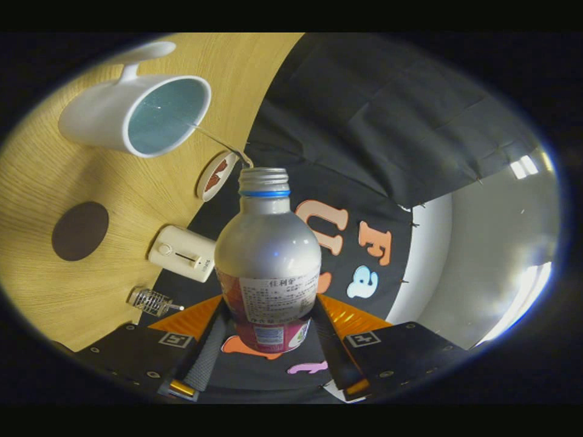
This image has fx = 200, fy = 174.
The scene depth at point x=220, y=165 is 54 centimeters.
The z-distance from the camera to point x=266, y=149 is 96 centimeters.
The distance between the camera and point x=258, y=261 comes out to 9 centimeters.
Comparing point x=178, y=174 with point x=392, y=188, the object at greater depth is point x=392, y=188.
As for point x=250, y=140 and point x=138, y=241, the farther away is point x=250, y=140.
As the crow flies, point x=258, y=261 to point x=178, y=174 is 37 centimeters.
